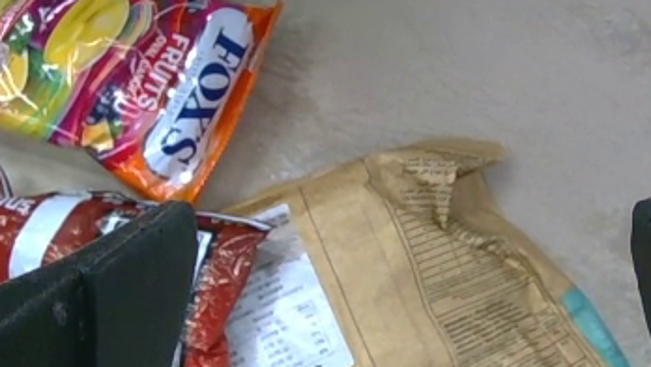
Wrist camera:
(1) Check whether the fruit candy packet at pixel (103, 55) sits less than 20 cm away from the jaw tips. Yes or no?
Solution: No.
